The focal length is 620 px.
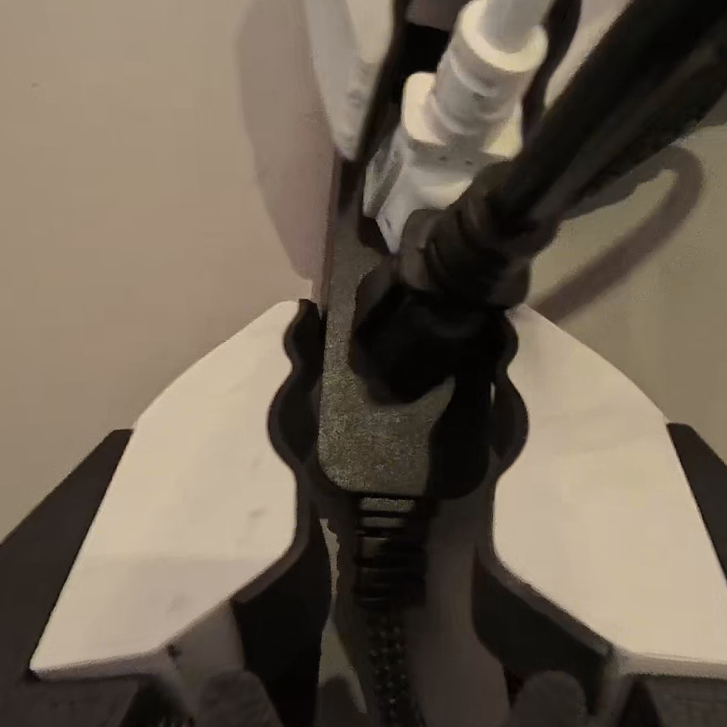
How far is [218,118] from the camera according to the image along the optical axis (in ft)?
0.57

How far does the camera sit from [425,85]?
10.3 cm

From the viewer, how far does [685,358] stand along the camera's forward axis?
169 mm

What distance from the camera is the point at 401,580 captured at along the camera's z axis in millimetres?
132

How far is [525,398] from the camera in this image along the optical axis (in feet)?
0.32

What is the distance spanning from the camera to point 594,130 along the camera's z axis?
62 mm

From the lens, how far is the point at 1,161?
0.538ft

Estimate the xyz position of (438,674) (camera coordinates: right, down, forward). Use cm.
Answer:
(1.8, 7.2, 14.4)

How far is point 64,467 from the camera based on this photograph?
14.8 centimetres

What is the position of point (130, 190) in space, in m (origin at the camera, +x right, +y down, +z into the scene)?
(-0.059, -0.045, 0.166)

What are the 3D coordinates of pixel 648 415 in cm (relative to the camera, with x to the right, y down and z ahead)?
(4.4, 0.8, 9.2)

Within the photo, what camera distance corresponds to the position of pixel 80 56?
0.569ft
